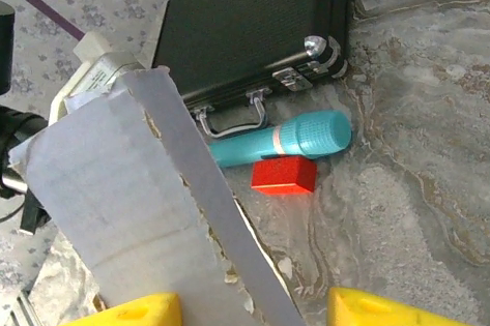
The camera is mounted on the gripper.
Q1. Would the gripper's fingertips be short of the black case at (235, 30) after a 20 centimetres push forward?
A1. yes

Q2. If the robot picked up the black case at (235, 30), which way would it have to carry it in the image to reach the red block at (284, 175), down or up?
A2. down

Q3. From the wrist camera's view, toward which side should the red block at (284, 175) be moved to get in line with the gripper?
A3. left

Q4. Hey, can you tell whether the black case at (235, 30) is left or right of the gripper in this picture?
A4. left

